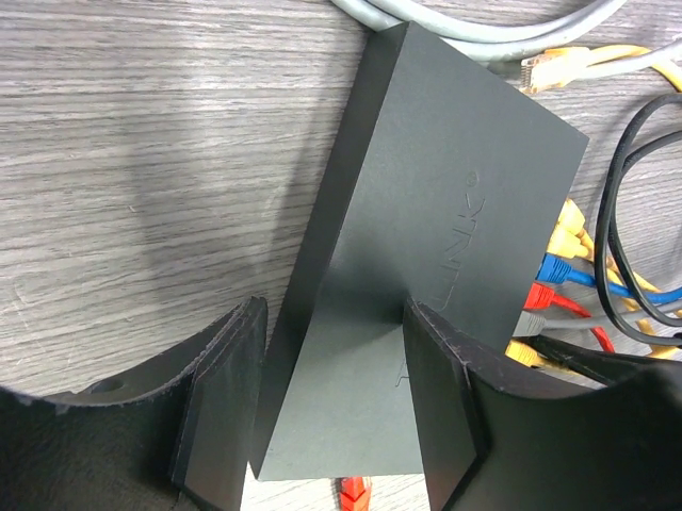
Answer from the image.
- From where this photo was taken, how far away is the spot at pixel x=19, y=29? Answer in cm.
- Maybe 10.4 cm.
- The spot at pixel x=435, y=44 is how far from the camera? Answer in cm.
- 13.2 cm or so.
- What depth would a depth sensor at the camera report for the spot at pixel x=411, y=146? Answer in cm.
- Roughly 13.6 cm.
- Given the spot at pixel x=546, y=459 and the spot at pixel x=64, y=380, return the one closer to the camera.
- Should be the spot at pixel x=546, y=459.
